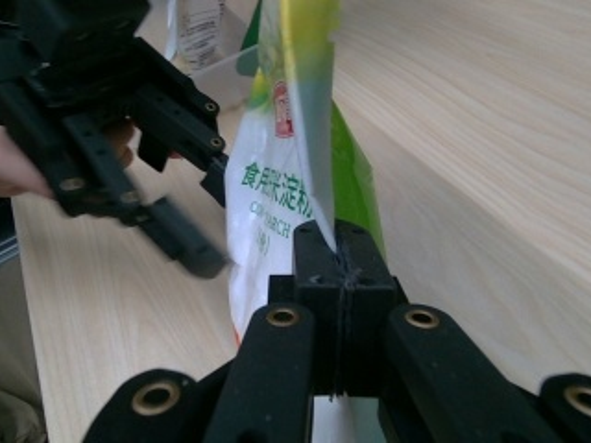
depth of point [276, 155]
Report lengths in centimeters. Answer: 14.2 centimeters.
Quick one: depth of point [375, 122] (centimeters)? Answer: 32.6 centimeters.
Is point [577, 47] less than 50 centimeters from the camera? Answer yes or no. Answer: Yes.
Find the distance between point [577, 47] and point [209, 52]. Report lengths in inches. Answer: 12.2 inches.
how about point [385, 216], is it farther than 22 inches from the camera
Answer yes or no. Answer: No.
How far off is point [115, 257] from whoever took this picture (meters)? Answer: 0.292 meters.
